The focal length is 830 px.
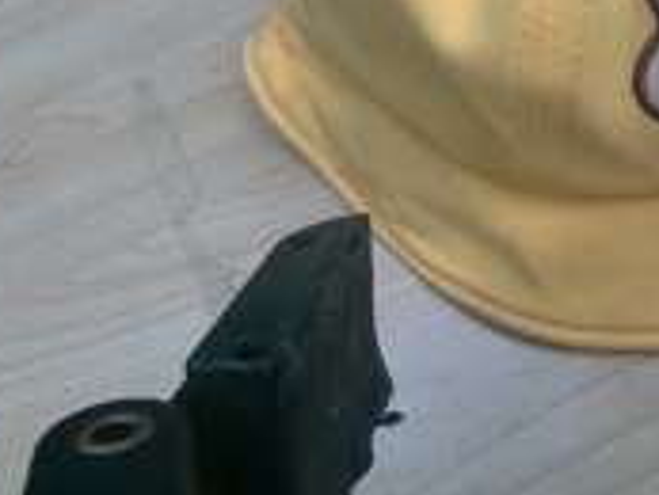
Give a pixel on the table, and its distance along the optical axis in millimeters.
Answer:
[43,66], 299 millimeters

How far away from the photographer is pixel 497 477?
0.192m

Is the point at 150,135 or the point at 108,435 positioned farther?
the point at 150,135

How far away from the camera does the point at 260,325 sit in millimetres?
83

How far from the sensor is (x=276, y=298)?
0.289 feet

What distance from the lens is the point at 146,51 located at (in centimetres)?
28.9

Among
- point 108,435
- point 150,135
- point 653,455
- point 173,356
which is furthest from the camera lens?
point 150,135

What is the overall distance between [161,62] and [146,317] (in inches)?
3.54

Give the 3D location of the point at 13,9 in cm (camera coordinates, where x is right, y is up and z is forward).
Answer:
(-10.7, 8.3, 31.6)

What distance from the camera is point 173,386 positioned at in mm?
230

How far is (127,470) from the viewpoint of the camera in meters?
0.069

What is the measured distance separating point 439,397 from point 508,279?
34 millimetres

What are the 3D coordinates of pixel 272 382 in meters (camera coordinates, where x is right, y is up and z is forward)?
(-0.005, -0.012, 0.075)

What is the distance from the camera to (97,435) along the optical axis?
0.075 m

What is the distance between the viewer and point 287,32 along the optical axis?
0.237m

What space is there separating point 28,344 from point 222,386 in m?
0.189

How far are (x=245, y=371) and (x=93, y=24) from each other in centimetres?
25.2

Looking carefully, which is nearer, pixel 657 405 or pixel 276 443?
pixel 276 443
